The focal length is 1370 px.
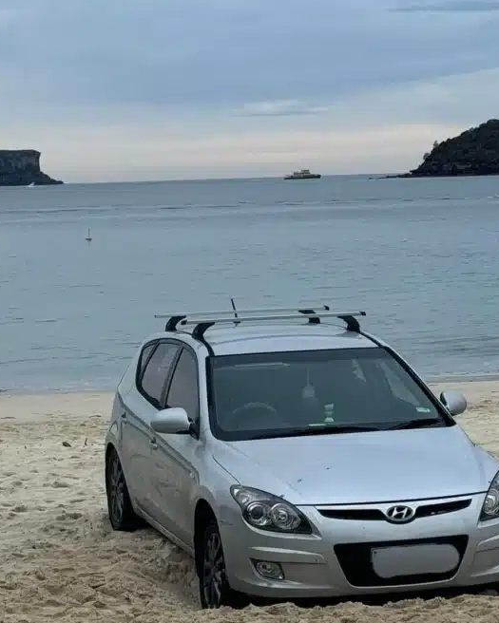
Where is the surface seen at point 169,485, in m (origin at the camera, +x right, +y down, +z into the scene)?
(-0.48, 1.05, 8.25)

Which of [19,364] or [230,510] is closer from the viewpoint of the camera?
[230,510]

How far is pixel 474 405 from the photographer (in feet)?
57.2

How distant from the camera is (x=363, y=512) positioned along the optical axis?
22.4ft

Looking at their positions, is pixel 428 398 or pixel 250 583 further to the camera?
pixel 428 398

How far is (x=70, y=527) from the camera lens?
1000 centimetres

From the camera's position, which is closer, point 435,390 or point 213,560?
point 213,560

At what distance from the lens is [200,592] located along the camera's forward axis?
762 centimetres

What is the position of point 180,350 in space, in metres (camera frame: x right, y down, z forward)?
(-0.45, 0.26, 8.94)

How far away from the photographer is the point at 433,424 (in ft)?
26.2

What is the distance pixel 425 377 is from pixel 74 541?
13.5 meters

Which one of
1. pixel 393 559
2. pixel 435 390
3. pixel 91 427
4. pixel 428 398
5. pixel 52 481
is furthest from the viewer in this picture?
pixel 435 390

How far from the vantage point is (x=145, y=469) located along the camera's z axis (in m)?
8.87

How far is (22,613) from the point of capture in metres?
7.39

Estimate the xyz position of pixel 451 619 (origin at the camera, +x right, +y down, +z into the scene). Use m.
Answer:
(0.98, 1.51, 6.66)

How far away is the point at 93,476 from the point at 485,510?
5.86 meters

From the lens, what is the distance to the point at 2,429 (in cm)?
1627

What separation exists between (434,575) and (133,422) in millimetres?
2980

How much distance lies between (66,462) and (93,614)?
5.84 metres

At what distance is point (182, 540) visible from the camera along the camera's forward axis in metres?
7.99

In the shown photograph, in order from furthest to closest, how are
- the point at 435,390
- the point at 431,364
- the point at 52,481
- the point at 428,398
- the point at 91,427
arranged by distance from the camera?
the point at 431,364, the point at 435,390, the point at 91,427, the point at 52,481, the point at 428,398

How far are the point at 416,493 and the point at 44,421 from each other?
10933 mm

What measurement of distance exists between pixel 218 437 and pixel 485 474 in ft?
4.95
